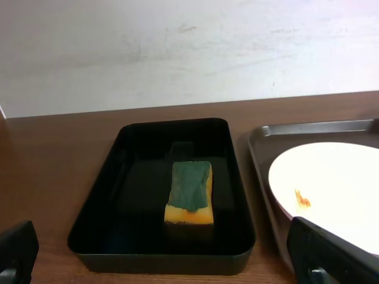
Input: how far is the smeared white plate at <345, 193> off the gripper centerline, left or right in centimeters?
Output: right: 22.4
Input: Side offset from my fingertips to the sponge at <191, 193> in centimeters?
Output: right: 3.3
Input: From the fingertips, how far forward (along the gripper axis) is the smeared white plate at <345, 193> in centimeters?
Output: 18.4
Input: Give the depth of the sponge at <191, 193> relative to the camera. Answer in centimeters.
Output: 31.0
